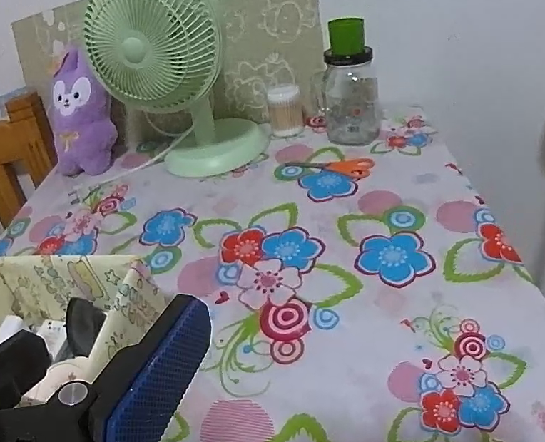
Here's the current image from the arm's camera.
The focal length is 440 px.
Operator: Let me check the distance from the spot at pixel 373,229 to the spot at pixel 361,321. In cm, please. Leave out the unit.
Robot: 13.4
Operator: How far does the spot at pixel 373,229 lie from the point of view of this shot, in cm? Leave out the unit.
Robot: 48.0
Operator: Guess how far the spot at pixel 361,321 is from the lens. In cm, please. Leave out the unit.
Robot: 37.8
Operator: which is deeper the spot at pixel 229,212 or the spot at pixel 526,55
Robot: spot at pixel 526,55
